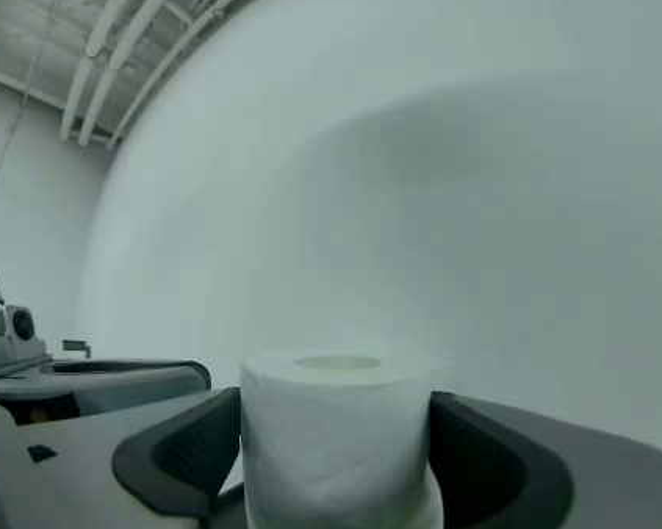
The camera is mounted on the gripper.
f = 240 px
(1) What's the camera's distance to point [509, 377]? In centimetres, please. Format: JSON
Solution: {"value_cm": 11.7}
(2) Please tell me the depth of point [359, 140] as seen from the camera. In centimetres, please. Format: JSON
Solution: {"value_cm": 21.0}
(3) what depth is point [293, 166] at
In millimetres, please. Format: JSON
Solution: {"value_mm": 245}
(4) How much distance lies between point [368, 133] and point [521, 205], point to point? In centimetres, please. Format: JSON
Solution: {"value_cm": 14.6}
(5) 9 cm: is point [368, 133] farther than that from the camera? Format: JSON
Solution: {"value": true}
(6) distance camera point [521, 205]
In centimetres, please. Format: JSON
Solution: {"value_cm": 13.3}
